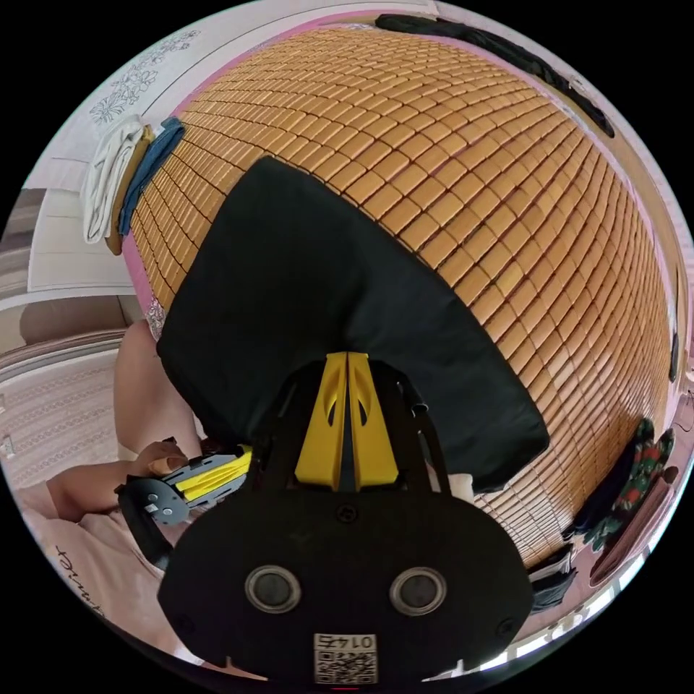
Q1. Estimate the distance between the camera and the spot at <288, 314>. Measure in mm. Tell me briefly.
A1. 229 millimetres.

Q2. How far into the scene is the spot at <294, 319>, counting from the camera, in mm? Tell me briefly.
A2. I'd say 228 millimetres.

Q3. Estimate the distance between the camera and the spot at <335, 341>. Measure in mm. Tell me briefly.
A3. I'd estimate 224 millimetres.

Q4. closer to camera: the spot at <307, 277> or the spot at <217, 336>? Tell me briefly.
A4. The closer one is the spot at <307, 277>.

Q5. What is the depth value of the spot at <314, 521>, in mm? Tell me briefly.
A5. Its depth is about 41 millimetres.

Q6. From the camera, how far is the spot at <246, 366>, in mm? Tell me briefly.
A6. About 258 millimetres.

